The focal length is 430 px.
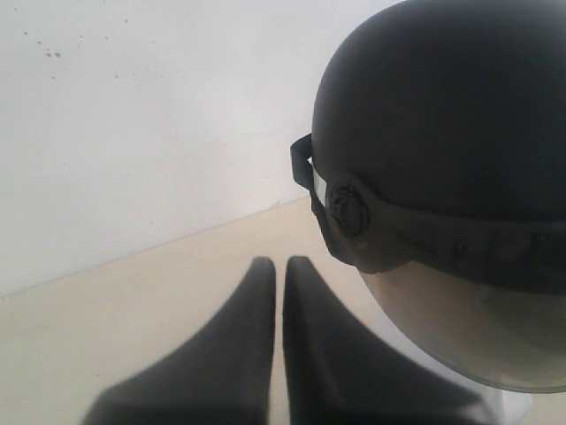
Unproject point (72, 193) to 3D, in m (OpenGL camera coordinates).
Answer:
(-0.330, -0.001, -0.696)

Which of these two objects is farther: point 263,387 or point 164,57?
point 164,57

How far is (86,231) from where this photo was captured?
2.429ft

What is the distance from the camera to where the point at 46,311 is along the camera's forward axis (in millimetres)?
672

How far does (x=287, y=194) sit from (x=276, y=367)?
1.429 ft

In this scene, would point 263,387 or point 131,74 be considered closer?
point 263,387

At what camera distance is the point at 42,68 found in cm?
59.8

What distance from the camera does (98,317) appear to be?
64.5 centimetres

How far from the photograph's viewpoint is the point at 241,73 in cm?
72.9

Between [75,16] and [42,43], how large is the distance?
57 mm

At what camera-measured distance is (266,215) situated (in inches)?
33.49

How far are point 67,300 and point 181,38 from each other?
443 millimetres

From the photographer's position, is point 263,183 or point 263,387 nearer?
point 263,387

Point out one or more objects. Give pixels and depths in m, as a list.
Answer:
- table [133,310]: 0.649 m
- white wall [133,106]: 0.678 m

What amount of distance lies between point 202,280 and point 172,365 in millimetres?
647

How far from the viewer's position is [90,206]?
72.2 cm

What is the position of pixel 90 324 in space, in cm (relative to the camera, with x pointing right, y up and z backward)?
(-27.3, -18.9, -63.3)

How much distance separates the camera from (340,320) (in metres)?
0.083
